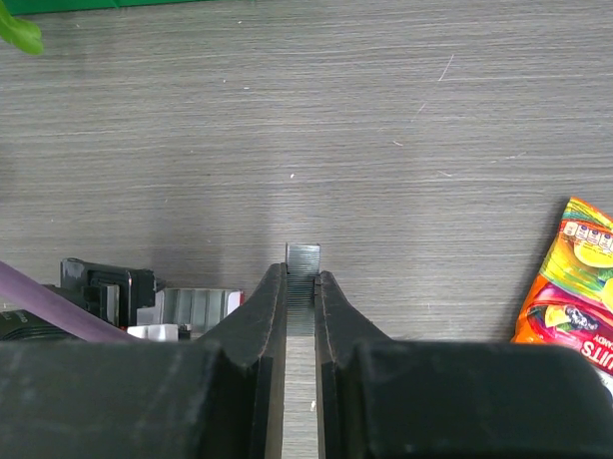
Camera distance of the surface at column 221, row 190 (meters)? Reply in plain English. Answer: 0.344 m or so.
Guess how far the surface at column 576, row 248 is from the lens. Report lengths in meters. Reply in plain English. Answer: 0.304 m, roughly.
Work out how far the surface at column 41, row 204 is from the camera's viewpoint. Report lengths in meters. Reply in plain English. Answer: The camera is 0.352 m from the surface at column 41, row 204.
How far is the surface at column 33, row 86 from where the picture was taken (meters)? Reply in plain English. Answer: 0.364 m from the camera.
